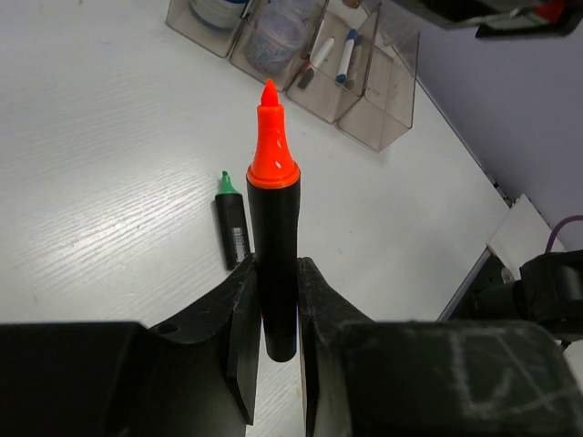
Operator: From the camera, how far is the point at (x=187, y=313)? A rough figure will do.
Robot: 8 cm
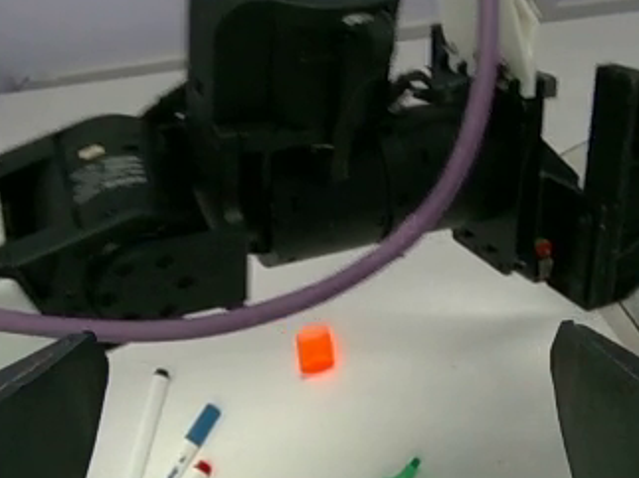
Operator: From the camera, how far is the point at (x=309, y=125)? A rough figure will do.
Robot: 27 cm
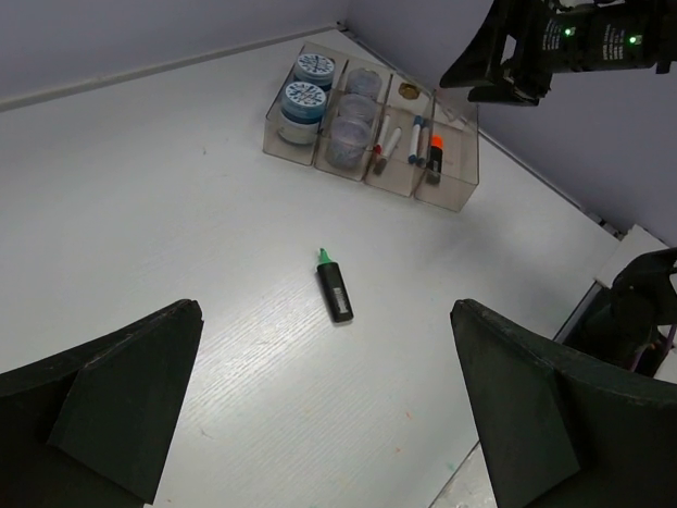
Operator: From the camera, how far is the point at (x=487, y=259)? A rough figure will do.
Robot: 60 cm
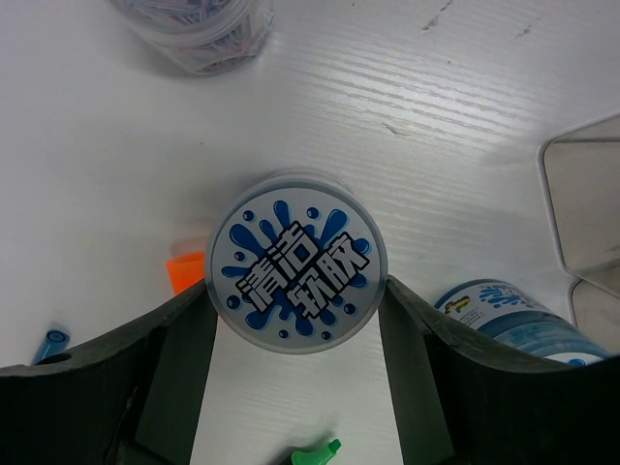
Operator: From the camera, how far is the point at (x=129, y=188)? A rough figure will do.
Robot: 19 cm
